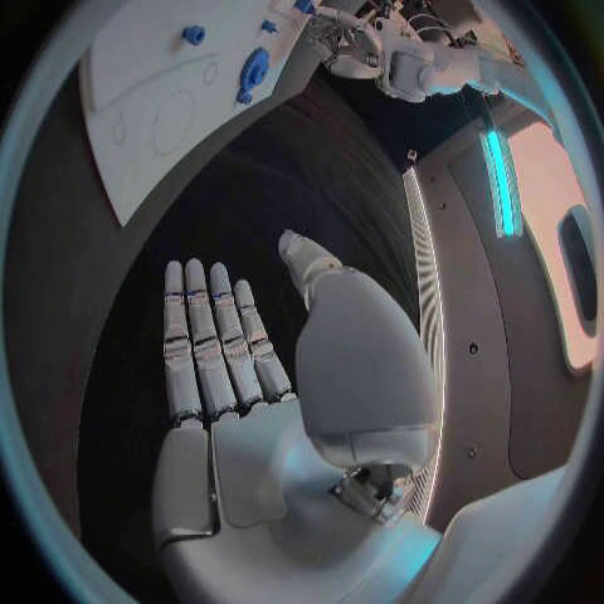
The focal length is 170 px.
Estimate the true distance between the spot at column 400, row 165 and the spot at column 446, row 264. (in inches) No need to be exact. Roughly 70 inches
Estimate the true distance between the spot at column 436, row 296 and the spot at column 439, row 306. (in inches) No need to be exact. Roughly 5 inches
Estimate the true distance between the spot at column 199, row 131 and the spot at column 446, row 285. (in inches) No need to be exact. Roughly 82 inches
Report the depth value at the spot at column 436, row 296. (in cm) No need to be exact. Roughly 150 centimetres
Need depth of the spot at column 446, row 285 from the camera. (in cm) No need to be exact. Roughly 138 centimetres
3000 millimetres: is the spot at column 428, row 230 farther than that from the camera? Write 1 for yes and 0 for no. 0
